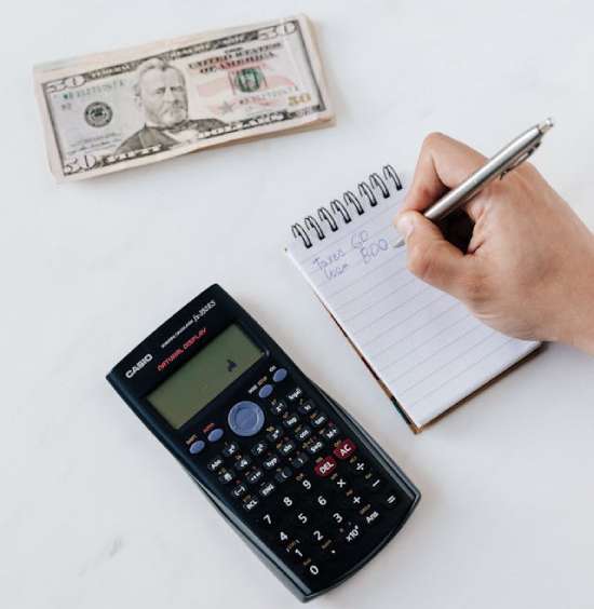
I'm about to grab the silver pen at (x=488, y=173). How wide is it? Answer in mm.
8mm
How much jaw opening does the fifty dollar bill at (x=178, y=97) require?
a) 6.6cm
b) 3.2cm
a) 6.6cm
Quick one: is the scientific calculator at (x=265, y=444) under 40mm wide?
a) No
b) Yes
a) No
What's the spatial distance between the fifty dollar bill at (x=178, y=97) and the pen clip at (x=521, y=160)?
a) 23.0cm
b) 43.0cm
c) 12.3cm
a) 23.0cm
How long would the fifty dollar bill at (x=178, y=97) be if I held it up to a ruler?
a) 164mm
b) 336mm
a) 164mm
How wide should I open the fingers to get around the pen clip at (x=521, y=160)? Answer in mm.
3mm
